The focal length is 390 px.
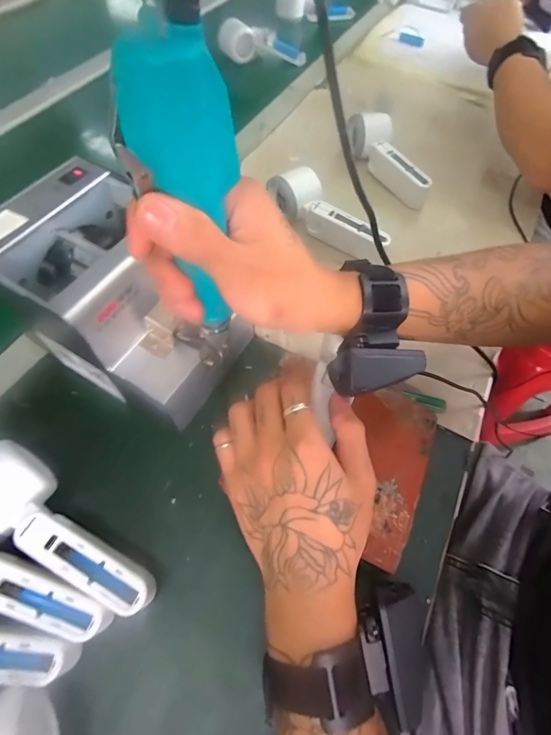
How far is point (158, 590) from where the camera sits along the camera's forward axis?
1.031 ft

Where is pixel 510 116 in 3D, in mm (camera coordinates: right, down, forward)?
(308, -331, 465)

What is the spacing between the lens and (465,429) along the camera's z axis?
367 millimetres

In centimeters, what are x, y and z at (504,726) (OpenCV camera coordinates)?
(20.1, 30.9, 36.8)

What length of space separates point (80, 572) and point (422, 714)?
13.68 inches

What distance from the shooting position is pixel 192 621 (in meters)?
0.310

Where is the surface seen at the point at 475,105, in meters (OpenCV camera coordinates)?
(0.344, -0.452, 0.610)

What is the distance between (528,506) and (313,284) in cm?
41.2

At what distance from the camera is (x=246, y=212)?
20.6 centimetres

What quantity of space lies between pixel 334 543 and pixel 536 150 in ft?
1.717

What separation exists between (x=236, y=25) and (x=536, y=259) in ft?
2.167

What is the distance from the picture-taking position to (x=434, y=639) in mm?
415

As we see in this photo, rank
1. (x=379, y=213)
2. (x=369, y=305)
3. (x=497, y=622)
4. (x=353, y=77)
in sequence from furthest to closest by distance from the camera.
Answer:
1. (x=353, y=77)
2. (x=379, y=213)
3. (x=497, y=622)
4. (x=369, y=305)

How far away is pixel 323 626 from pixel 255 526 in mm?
68

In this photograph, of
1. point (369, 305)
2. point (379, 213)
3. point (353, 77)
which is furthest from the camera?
point (353, 77)

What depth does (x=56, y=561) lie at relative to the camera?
286 millimetres

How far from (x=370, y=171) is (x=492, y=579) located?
1.663 ft

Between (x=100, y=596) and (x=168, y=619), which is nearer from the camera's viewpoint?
(x=100, y=596)

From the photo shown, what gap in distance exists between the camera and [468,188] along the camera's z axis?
503mm

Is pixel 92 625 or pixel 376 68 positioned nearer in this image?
pixel 92 625

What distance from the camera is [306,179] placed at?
447mm

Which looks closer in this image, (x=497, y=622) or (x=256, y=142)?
(x=497, y=622)

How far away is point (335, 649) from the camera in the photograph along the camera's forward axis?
0.238m
